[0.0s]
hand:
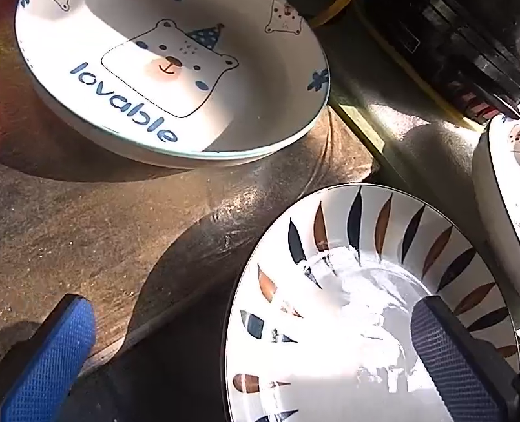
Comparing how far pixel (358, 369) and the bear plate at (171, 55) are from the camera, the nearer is pixel (358, 369).
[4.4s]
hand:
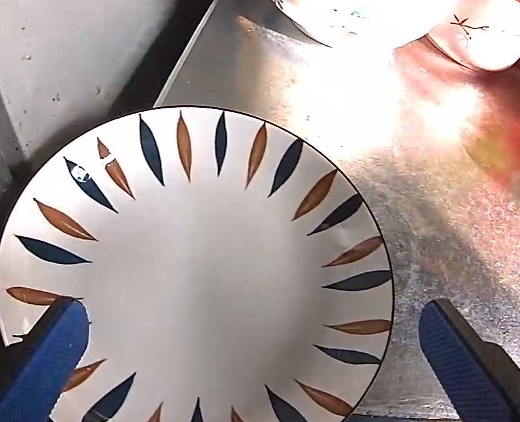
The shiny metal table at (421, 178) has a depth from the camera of 0.281 meters.
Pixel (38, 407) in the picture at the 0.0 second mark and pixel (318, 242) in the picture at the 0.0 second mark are 0.159 meters apart.
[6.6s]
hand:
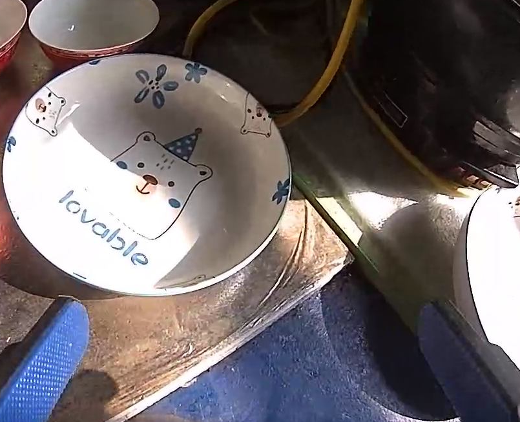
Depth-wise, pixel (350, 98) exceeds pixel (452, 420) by 0.114 meters.
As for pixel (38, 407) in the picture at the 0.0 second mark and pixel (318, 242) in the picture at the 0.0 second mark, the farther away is pixel (318, 242) in the picture at the 0.0 second mark.
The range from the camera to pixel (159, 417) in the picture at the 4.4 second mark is 0.159 meters.
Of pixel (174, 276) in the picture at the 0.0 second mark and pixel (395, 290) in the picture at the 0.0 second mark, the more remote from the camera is pixel (395, 290) in the picture at the 0.0 second mark.
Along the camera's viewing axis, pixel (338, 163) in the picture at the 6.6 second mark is 0.314 meters out.
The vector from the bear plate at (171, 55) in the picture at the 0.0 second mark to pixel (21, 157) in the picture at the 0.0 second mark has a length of 0.107 meters.
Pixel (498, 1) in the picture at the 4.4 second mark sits 0.293 meters from the camera.
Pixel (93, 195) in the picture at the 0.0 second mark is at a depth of 0.171 meters.
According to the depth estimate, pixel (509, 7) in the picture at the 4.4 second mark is 0.293 meters from the camera.
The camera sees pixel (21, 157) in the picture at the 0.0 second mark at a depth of 0.163 meters.
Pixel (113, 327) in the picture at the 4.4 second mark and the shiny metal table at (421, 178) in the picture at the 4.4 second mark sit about 0.233 meters from each other.
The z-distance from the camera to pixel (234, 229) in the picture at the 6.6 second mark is 0.250 meters.
